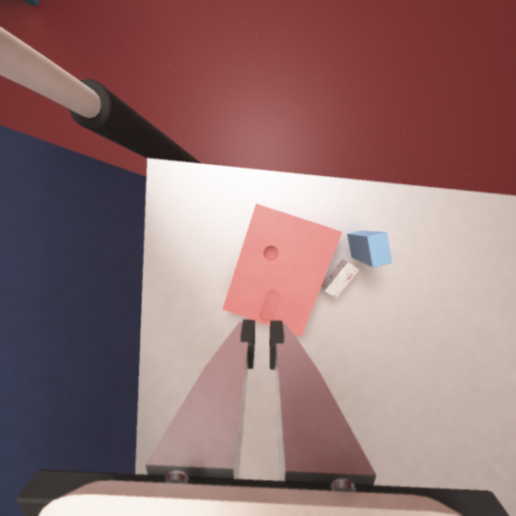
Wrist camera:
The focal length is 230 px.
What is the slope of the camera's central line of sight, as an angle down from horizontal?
approximately 80 deg

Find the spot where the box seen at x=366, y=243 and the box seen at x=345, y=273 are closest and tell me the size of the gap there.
approximately 13 mm

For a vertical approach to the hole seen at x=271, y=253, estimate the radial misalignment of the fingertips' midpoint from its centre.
approximately 5 mm

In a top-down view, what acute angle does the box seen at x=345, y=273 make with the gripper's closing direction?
approximately 55 deg

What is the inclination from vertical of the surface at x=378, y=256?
approximately 90 deg

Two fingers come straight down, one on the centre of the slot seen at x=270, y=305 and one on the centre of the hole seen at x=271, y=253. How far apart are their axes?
approximately 104 mm

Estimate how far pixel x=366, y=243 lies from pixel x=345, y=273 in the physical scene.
approximately 85 mm

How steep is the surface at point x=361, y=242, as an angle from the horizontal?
approximately 90 deg

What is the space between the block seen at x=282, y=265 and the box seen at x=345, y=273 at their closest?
approximately 11 mm

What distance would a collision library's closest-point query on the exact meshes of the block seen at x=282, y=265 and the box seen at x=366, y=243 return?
approximately 22 mm

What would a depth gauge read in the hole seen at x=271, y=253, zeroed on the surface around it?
approximately 15 mm

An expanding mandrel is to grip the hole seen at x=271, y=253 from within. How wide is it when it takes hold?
approximately 29 mm

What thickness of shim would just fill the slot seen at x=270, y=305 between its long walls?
approximately 29 mm

